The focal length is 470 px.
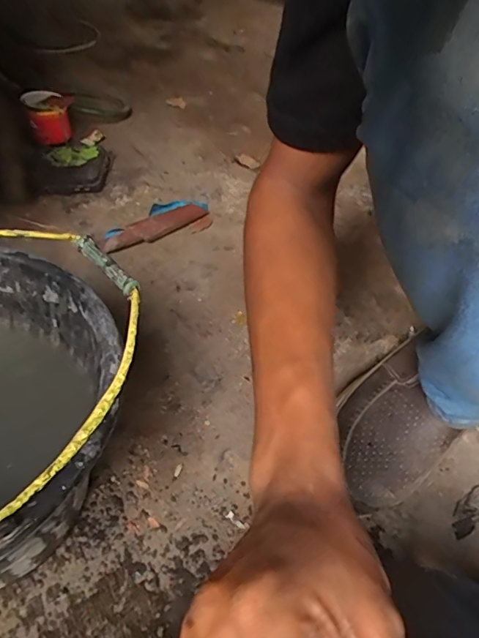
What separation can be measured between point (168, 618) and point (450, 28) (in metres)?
0.46

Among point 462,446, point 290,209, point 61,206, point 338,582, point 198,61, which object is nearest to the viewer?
point 338,582

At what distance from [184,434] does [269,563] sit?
0.35 m

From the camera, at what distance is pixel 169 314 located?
629 mm

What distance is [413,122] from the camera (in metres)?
0.18

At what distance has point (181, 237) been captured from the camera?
0.75 meters

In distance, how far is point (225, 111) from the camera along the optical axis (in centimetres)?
102.1

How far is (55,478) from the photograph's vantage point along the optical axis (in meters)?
0.28

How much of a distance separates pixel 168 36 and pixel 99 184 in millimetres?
696

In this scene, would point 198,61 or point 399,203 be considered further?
point 198,61

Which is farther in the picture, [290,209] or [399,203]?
[290,209]

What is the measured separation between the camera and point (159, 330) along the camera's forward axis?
1.987ft

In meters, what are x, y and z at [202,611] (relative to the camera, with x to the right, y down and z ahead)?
(-0.014, 0.113, 0.181)

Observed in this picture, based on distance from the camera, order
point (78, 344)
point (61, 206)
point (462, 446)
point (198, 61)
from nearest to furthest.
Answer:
point (78, 344), point (462, 446), point (61, 206), point (198, 61)

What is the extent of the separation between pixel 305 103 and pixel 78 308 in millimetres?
241

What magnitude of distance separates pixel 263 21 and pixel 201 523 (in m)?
1.34

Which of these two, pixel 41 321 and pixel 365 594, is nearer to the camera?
pixel 365 594

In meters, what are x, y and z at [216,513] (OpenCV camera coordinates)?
(-0.023, 0.199, 0.474)

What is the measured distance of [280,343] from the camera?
30.2 cm

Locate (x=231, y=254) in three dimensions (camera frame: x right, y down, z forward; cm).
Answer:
(-1.2, -10.1, 72.7)

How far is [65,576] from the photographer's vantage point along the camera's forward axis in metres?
0.42

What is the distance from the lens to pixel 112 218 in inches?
30.80

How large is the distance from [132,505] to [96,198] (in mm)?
502
